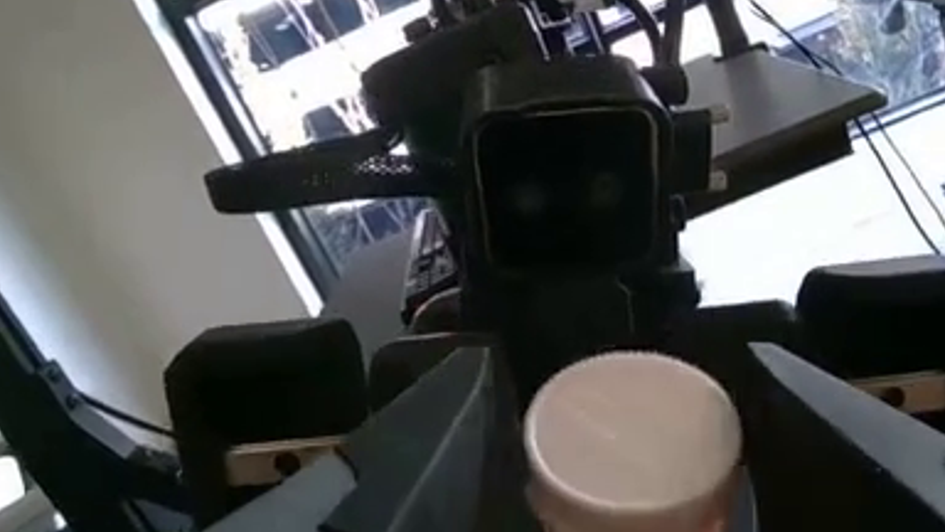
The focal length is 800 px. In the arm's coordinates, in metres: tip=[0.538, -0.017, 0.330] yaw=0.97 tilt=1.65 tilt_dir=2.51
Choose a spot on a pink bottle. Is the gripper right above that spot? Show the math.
Pink bottle: pixel (631, 422)
Spot straight below the gripper: (630, 373)
Gap right in the picture: about -0.001 m
Gap up in the picture: about -0.011 m
Picture right, in the arm's axes = (cos(yaw), sin(yaw)) = (cos(0.97), sin(0.97)) = (0.565, 0.825)
Picture up, in the arm's axes = (-sin(yaw), cos(yaw)) = (-0.825, 0.565)
Move = gap right * picture right + gap up * picture up = -0.001 * (0.565, 0.825) + (-0.011) * (-0.825, 0.565) = (0.009, -0.007) m
New position = tip + move = (0.538, -0.017) + (0.009, -0.007) = (0.547, -0.024) m
Length of the move = sqrt(0.009^2 + (-0.007)^2) = 0.011 m
Lined up (within 0.02 m)? 0.011 < 0.02, so yes
